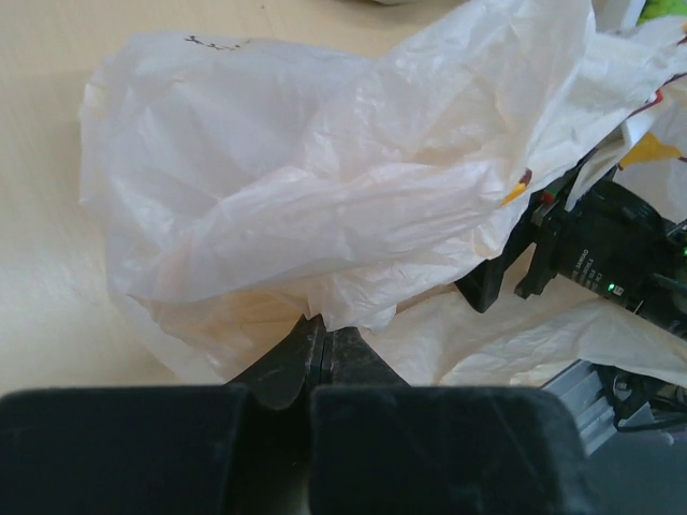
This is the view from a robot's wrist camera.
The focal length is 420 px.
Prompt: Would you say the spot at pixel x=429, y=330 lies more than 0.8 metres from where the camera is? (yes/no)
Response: No

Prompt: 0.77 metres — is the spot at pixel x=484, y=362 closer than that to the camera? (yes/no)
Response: Yes

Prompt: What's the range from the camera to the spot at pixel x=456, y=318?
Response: Roughly 0.325 metres.

